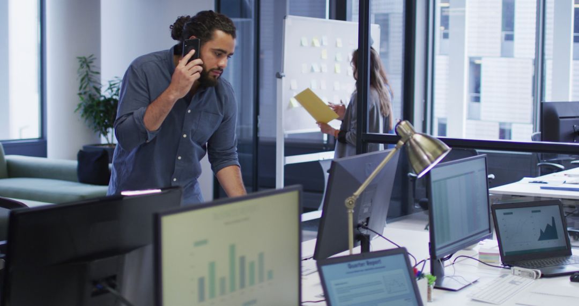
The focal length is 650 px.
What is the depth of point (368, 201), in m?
2.002
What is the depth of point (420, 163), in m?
1.712
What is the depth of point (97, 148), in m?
6.492
